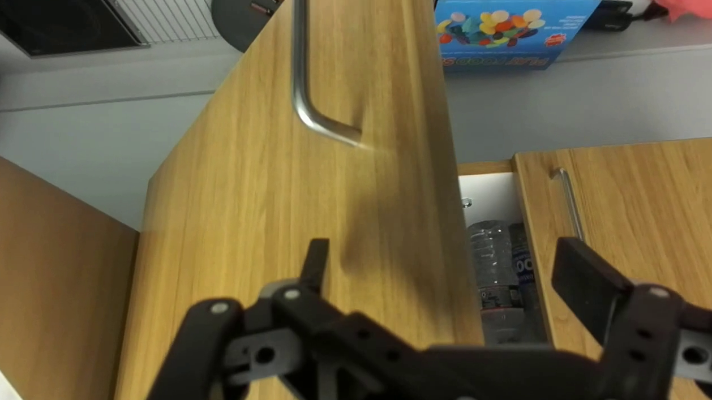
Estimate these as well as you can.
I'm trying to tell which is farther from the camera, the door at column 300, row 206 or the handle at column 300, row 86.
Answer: the door
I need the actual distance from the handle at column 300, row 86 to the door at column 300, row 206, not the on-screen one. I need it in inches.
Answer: 2.4 in
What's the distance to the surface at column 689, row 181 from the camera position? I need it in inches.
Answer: 18.1 in
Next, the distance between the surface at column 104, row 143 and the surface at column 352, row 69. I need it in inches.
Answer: 38.7 in
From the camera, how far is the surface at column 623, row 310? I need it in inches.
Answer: 3.9 in
